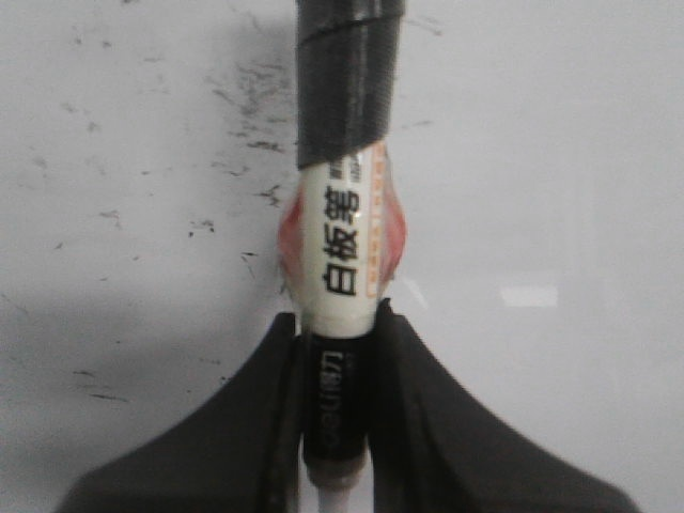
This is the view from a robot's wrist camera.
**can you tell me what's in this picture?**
a white and black deli marker with chinese text is in front of a white surface with scattered dark smudges, with dark gripper parts at the bottom and something reddish behind the marker.

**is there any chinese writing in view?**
yes, there is

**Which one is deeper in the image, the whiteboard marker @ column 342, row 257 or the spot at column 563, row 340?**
the spot at column 563, row 340

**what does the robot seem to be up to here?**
handling a whiteboard marker

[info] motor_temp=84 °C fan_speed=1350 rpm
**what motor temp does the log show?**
84 °C

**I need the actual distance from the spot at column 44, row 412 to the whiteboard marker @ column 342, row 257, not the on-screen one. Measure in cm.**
16.6 centimeters

